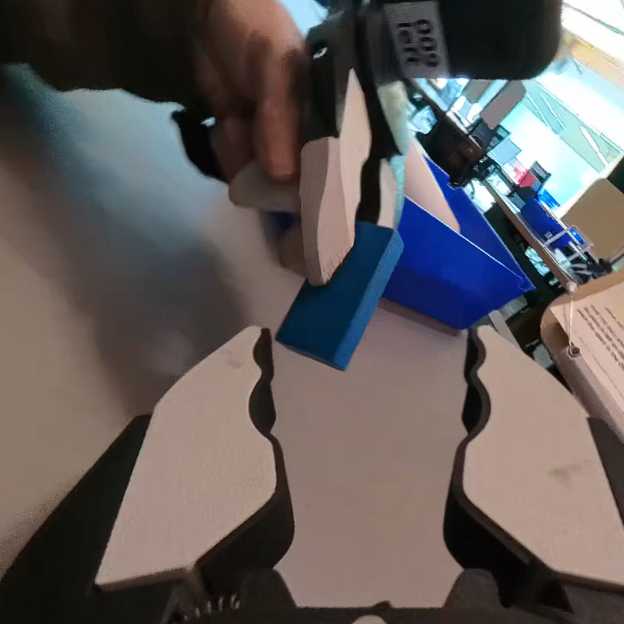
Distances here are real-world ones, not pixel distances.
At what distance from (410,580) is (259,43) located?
0.28 m

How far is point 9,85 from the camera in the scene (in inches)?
11.89

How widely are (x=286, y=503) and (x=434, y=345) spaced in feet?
1.30

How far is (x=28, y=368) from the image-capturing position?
0.600 feet

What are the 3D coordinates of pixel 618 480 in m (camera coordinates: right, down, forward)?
(0.056, 0.031, 0.065)

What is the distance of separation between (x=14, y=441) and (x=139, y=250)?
0.443ft

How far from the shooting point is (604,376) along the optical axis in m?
0.34

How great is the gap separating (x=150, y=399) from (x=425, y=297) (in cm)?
32.3

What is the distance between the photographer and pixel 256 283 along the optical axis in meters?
0.32

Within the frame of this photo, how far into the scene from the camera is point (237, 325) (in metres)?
0.27

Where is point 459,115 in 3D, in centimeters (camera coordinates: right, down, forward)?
(132.7, -169.1, 365.4)

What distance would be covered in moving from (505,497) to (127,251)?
0.25 metres

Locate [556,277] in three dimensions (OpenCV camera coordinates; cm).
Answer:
(107.2, -14.5, 168.3)

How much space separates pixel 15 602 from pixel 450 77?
0.26 meters

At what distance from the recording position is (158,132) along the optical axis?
1.239 feet

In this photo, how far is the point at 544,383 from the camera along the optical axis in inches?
3.60

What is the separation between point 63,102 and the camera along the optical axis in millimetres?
325

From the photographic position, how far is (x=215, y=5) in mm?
217
